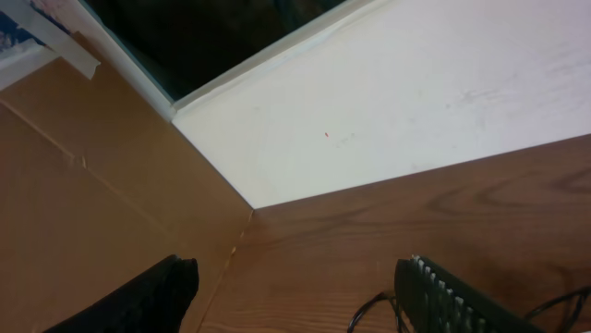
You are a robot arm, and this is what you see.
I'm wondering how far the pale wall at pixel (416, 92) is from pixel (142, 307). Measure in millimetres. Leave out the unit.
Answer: 564
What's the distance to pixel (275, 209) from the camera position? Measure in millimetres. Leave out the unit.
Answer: 867
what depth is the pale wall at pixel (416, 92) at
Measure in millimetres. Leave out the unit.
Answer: 544
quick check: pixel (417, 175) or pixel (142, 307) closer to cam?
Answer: pixel (142, 307)
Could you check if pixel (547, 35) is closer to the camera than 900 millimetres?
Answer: Yes
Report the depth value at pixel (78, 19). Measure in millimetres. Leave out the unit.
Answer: 629
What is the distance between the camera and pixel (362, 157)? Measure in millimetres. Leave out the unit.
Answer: 678
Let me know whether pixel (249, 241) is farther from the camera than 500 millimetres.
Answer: Yes
